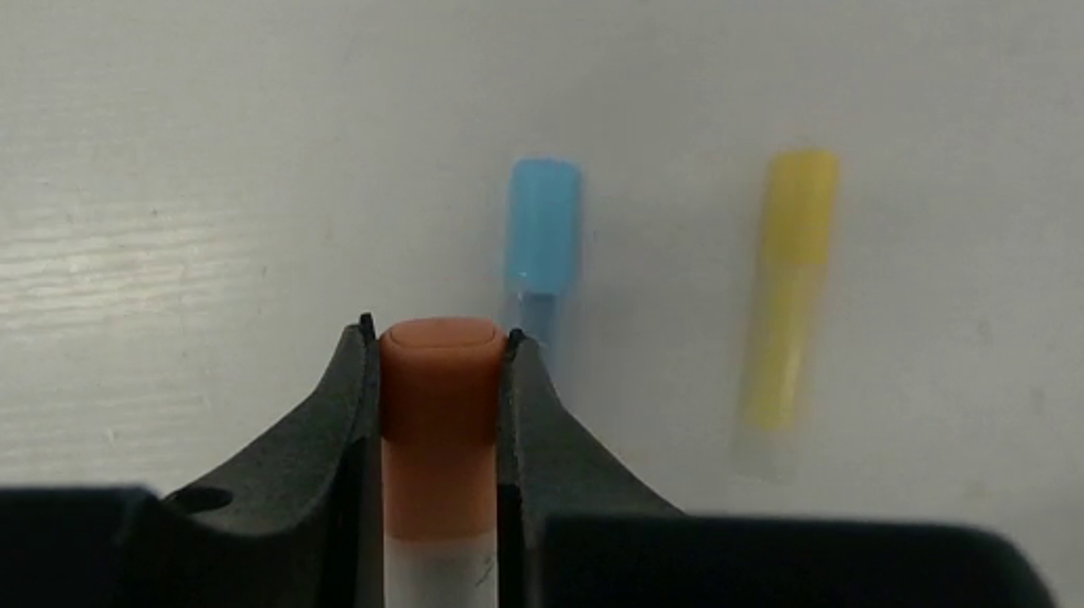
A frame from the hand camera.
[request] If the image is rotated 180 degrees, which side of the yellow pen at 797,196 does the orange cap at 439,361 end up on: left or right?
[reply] right
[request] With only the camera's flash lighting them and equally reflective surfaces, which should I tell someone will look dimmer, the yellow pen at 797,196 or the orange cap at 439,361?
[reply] the yellow pen
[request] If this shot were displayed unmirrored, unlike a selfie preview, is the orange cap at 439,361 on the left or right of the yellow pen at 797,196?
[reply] left
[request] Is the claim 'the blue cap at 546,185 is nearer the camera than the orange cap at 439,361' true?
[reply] no
